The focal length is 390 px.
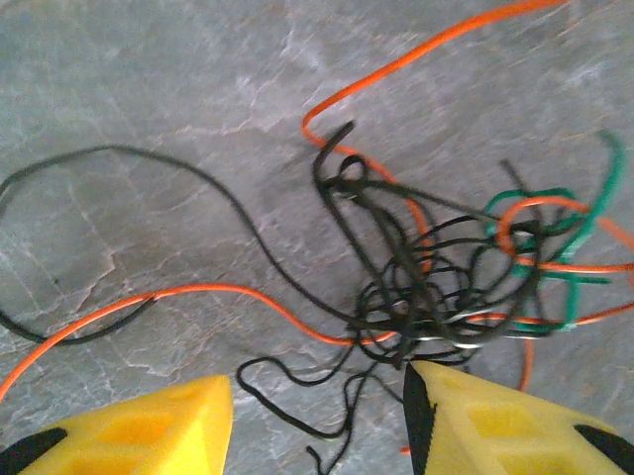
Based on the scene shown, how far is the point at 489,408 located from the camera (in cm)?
6.6

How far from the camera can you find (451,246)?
159 millimetres

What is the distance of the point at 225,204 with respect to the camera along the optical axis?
12.1 cm

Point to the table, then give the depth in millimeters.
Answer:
(150, 80), 108 millimeters

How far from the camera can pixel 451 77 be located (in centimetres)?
14.8

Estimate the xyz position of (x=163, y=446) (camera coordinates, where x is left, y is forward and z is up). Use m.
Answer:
(0.023, 0.060, -0.033)

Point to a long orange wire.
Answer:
[209, 287]

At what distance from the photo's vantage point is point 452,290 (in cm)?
16.3

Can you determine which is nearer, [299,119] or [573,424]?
[573,424]

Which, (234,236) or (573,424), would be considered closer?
(573,424)

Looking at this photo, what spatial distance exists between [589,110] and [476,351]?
12.6 centimetres

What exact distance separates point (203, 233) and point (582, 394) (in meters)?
0.22

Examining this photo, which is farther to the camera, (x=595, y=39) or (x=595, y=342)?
(x=595, y=342)

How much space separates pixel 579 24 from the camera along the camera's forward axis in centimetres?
17.3

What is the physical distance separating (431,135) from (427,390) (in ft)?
0.34

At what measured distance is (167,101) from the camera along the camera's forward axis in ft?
0.36

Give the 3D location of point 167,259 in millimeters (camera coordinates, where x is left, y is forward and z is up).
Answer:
(43, 116, -6)

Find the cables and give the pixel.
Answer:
(436, 287)

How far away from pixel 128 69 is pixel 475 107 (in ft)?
0.41

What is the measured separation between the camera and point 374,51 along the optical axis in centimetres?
13.4
